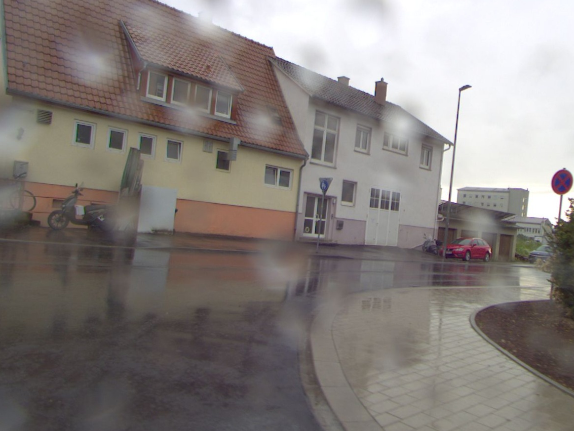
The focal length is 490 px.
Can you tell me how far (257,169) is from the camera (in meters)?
22.0

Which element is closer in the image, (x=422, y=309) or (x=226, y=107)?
(x=422, y=309)

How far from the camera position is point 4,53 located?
16705mm

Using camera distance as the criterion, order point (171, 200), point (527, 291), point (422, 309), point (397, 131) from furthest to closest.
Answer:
point (397, 131), point (171, 200), point (527, 291), point (422, 309)

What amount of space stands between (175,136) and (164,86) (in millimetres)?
1933

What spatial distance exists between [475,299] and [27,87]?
1463cm

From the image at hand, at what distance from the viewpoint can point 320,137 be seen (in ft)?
79.5

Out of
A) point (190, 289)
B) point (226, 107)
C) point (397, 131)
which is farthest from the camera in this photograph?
point (397, 131)

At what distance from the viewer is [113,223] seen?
16.6 m

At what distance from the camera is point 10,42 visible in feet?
56.3

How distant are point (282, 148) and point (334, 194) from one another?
4.14 m

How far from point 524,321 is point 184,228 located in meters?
14.5

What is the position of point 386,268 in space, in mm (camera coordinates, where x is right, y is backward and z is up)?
(5799, -27854, -2969)

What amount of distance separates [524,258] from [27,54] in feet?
122

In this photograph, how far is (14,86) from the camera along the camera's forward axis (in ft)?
52.8

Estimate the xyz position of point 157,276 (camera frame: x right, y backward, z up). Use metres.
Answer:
(-4.50, -18.10, -2.07)

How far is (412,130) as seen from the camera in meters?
27.7

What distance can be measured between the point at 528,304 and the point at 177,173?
13.9 m

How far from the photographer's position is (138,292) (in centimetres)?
1764

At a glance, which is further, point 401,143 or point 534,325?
point 401,143

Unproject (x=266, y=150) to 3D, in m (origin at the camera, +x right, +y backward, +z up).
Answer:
(-0.85, -21.93, 2.76)

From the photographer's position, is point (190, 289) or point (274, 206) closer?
point (190, 289)

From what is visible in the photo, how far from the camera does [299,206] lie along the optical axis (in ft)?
77.3
